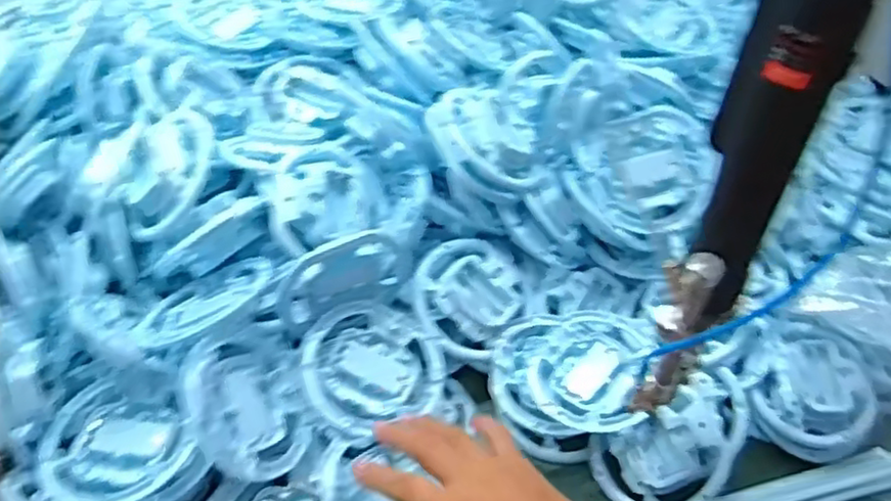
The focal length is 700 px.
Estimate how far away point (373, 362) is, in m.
0.527
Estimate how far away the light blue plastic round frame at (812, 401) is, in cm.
57.5
